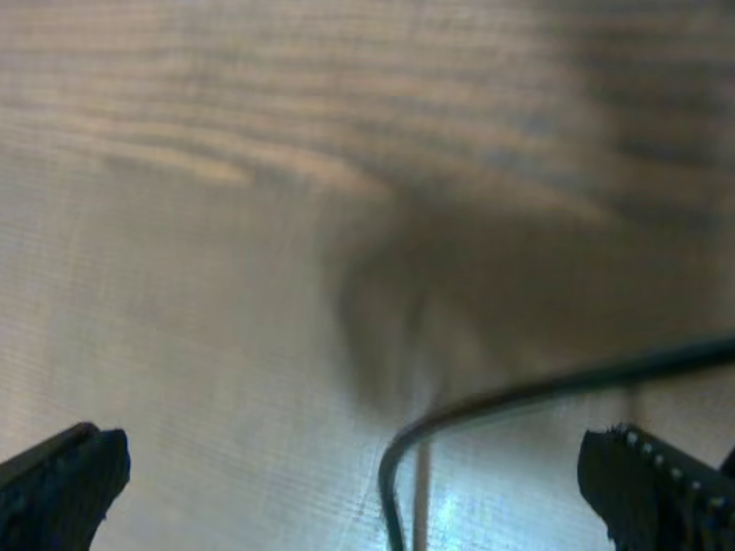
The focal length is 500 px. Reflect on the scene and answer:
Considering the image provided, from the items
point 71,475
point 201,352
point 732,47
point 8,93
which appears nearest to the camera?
point 71,475

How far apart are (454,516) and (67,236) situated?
20.1 centimetres

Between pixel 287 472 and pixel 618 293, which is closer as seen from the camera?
pixel 618 293

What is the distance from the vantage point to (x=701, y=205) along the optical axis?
14.9cm

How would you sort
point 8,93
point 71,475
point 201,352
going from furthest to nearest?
1. point 8,93
2. point 201,352
3. point 71,475

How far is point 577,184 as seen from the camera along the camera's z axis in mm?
160

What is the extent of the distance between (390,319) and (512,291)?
41 mm

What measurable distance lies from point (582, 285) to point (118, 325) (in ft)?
0.592

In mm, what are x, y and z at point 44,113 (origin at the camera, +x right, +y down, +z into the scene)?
(-159, -79, 241)

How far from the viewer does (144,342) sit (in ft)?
0.669

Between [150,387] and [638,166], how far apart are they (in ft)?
0.633

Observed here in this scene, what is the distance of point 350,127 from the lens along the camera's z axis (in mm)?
188

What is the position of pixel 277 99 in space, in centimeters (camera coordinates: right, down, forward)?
(-3.6, -7.0, 20.0)

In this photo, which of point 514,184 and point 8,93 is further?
point 8,93

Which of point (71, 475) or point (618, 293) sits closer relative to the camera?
point (71, 475)

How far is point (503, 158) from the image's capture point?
0.554 ft

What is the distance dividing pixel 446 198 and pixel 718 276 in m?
0.083

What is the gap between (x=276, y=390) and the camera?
183 mm

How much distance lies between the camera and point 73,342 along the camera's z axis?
0.707 ft

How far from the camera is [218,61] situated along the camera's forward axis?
212 millimetres

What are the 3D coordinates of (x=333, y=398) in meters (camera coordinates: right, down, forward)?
(-0.012, 0.043, 0.175)

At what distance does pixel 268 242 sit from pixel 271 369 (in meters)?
0.048

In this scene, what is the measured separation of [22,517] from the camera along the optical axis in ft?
0.222
